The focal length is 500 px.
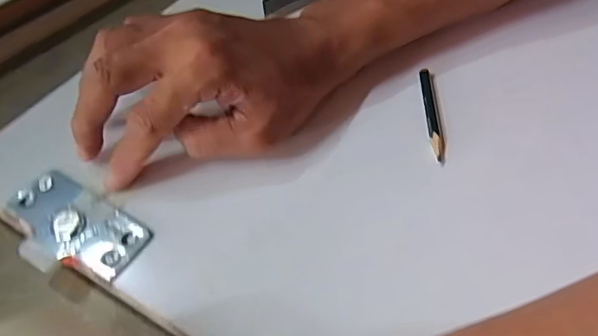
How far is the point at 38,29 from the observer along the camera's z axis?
0.387 m

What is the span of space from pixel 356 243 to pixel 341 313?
0.141ft

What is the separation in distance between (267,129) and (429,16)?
14.0cm

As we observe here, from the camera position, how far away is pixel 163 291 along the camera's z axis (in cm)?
24.6

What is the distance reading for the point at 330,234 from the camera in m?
0.275

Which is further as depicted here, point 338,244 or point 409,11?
point 409,11

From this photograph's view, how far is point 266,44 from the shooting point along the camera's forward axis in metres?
0.275

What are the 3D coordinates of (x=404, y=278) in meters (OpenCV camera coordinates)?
(0.056, 0.059, 0.262)

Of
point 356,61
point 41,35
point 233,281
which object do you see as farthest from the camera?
point 41,35

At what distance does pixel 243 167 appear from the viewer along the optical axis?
291 mm

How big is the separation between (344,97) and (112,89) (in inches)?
5.39

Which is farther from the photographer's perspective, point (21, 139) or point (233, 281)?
point (21, 139)

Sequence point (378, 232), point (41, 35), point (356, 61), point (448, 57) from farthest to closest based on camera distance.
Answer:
point (41, 35) → point (448, 57) → point (356, 61) → point (378, 232)

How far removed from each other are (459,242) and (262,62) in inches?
5.88

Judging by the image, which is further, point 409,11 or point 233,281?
point 409,11

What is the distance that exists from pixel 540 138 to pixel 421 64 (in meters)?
0.095

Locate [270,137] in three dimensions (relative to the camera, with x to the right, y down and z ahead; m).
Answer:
(-0.016, -0.017, 0.278)

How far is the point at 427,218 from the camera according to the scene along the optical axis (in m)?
0.286

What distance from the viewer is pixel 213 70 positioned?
256mm

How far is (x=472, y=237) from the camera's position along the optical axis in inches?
11.07

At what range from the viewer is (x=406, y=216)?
0.941ft

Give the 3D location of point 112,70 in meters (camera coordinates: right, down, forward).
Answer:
(-0.095, -0.050, 0.260)

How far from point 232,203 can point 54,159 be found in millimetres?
111
